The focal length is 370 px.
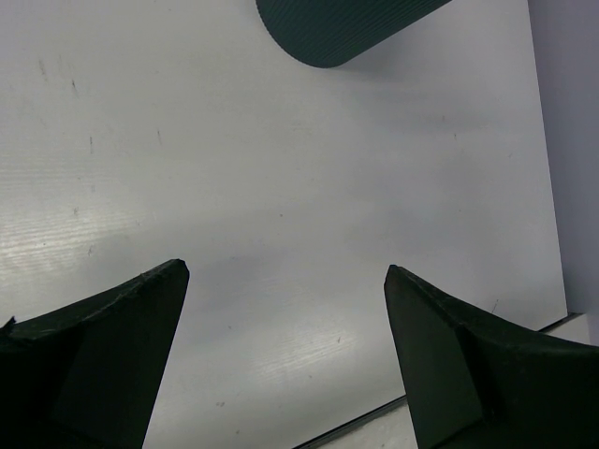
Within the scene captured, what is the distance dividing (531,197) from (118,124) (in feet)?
2.295

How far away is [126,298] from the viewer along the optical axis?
0.100 metres

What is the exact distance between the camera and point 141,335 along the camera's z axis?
0.109 metres

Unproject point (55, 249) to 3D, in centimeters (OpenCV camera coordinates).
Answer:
(-22.4, 2.0, 33.4)

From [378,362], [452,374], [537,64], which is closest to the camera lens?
[452,374]

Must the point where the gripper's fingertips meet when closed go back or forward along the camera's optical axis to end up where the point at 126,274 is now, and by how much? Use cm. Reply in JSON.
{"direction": "forward", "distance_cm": 21.2}

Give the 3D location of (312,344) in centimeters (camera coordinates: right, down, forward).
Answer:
(1.6, 14.5, 45.6)

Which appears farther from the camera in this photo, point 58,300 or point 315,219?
point 315,219

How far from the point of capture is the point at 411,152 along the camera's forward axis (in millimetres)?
548

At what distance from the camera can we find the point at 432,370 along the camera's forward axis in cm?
9.8

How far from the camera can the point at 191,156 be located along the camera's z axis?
1.296 feet

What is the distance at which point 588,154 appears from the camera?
698 millimetres

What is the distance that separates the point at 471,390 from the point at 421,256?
49.6cm

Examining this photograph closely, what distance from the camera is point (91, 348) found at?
0.083m

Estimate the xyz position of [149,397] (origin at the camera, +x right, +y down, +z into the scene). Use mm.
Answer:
(-48, 54, 116)

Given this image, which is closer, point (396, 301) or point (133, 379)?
point (133, 379)

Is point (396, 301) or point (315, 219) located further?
point (315, 219)

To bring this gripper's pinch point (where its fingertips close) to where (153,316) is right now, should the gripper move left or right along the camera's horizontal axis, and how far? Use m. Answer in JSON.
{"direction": "left", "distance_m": 0.041}

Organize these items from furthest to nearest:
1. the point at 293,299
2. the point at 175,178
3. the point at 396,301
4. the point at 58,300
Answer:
the point at 293,299 → the point at 175,178 → the point at 58,300 → the point at 396,301

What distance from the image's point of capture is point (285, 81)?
453 mm

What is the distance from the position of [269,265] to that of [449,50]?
1.536ft

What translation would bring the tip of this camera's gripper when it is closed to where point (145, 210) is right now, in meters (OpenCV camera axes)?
(-0.150, -0.035, 0.222)

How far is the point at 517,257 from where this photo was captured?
0.661 metres

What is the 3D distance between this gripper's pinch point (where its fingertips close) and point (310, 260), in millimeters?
311

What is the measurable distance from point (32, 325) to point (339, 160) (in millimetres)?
433

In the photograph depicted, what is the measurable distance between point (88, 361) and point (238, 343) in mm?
346

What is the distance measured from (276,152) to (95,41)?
0.700 ft
